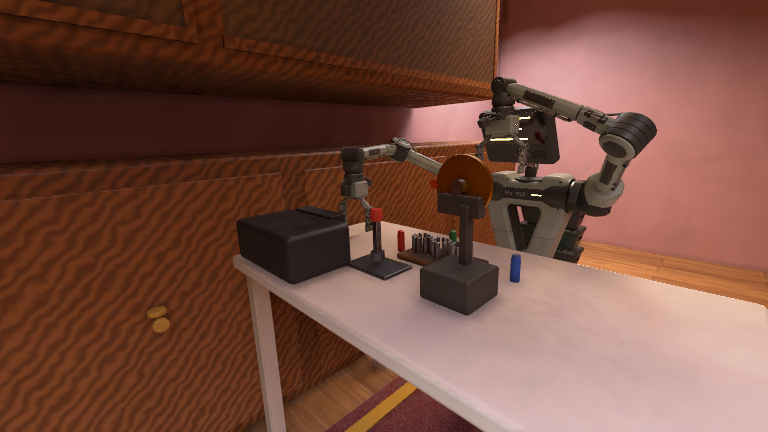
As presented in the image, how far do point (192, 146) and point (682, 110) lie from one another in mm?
3848

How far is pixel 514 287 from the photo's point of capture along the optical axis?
0.857 metres

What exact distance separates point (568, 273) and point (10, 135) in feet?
6.975

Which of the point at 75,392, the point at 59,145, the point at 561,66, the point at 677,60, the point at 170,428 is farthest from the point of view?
the point at 561,66

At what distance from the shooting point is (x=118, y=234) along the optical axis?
3.207 feet

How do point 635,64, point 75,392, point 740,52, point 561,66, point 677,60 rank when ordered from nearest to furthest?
point 75,392
point 740,52
point 677,60
point 635,64
point 561,66

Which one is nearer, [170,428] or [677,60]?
[170,428]

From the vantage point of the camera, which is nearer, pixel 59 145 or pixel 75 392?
pixel 75 392

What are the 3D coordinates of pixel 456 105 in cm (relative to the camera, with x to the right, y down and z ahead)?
(75.4, -115.0, 342.6)

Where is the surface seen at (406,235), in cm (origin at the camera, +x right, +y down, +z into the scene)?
(9.2, 8.0, 134.2)

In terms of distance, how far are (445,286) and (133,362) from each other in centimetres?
103.3

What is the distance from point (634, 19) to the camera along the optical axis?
9.825ft

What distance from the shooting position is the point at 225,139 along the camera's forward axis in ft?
6.234

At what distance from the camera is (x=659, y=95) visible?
116.84 inches

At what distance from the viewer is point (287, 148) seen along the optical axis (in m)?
2.176

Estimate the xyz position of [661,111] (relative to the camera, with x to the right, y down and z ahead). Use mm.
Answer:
(2510, -945, 2978)

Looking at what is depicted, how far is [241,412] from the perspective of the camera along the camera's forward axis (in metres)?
1.338

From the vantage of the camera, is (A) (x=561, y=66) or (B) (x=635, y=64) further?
(A) (x=561, y=66)

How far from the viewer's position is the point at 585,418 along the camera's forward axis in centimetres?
45.8

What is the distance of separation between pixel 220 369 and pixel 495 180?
4.142 ft

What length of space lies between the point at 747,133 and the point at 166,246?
401.1cm

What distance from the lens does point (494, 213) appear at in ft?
4.133

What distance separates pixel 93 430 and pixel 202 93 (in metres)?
1.449
